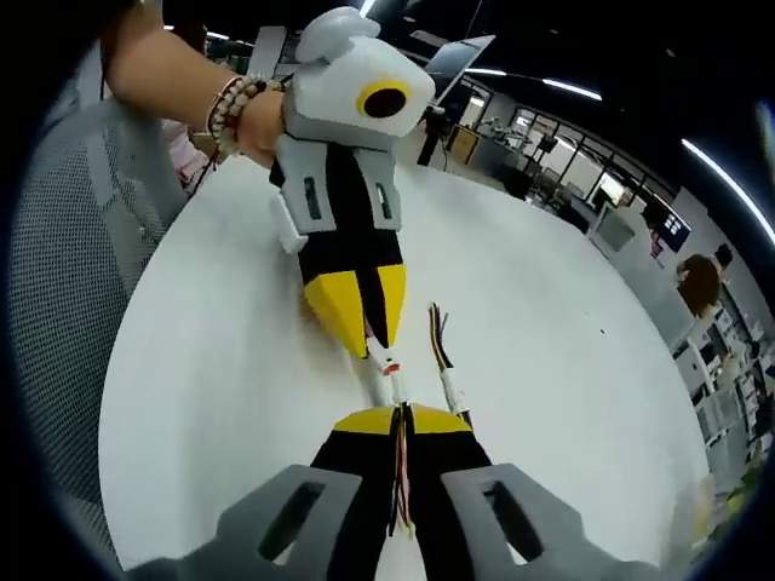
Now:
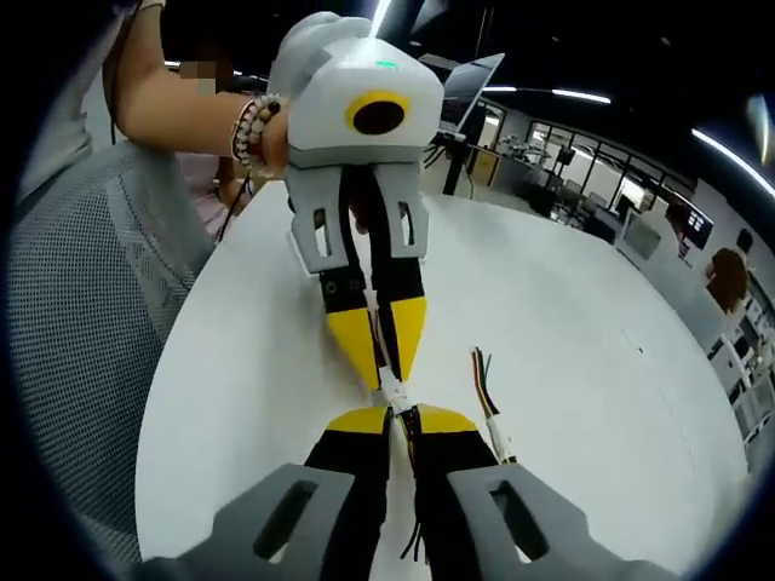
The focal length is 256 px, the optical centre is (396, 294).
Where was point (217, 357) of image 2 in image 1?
[182, 303]
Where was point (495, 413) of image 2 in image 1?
[449, 366]
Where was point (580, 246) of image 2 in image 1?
[553, 231]
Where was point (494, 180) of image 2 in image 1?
[472, 159]
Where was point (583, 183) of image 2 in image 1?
[562, 172]
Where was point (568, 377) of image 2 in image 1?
[526, 343]
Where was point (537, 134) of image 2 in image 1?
[521, 120]
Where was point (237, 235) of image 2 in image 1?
[210, 190]
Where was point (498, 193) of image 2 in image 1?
[474, 171]
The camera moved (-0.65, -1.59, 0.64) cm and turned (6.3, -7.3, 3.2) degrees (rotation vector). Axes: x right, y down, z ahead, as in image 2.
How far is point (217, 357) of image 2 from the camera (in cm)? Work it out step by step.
In image 1: (182, 303)
Lens distortion: too large to triangulate
Depth ≈ 15.5 cm
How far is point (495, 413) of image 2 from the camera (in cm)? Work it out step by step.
In image 1: (449, 366)
Lens distortion: too large to triangulate
Depth ≈ 16.4 cm
